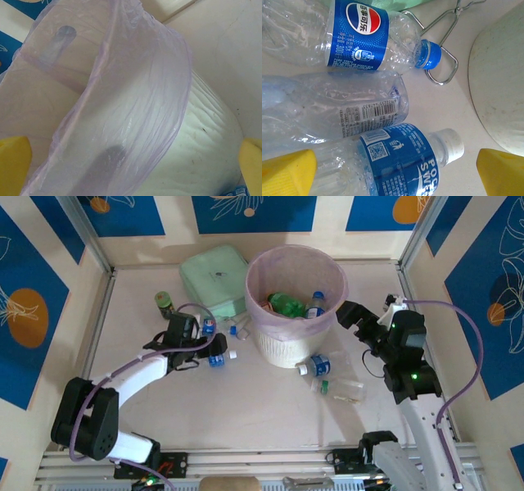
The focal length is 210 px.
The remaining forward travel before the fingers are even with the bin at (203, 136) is 9.6 centimeters.
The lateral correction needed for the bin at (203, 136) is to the right.
